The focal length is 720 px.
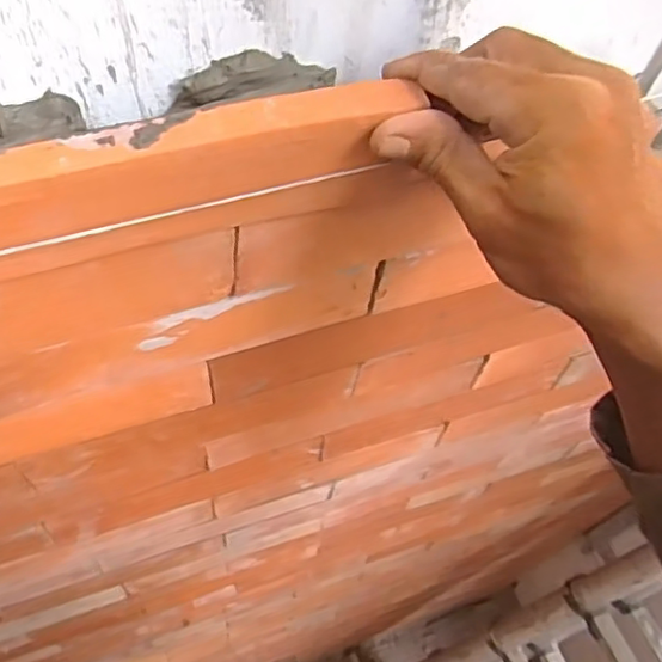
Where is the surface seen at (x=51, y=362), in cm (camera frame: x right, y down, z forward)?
(-14.3, 1.5, 35.7)

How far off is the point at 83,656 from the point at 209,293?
33.32 inches

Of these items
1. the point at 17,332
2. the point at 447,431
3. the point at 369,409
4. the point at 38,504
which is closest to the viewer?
the point at 17,332

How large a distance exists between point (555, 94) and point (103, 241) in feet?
0.589

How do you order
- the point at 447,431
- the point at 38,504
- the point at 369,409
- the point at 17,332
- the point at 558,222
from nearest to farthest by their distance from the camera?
1. the point at 558,222
2. the point at 17,332
3. the point at 38,504
4. the point at 369,409
5. the point at 447,431

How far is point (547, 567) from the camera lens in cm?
214.7

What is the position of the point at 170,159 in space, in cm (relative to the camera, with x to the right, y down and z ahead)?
(-6.2, -6.5, 26.4)

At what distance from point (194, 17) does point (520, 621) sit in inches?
61.79

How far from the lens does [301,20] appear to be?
0.284m

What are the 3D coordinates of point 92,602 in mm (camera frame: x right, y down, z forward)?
(-264, 295, 788)

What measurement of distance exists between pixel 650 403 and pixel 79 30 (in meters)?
0.266

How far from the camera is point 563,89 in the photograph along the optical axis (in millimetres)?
244

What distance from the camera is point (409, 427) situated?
0.669 metres

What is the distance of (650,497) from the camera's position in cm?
34.5

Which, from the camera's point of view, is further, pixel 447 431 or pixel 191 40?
pixel 447 431

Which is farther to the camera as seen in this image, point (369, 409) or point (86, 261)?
point (369, 409)

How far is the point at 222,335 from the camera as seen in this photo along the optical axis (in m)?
0.398

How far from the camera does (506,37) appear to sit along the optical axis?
0.283 m

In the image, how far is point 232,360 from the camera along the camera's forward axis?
0.437 metres

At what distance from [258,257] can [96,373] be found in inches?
4.68

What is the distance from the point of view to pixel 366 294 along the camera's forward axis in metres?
0.422

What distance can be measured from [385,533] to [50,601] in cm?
48.4

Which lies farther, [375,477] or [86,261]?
[375,477]
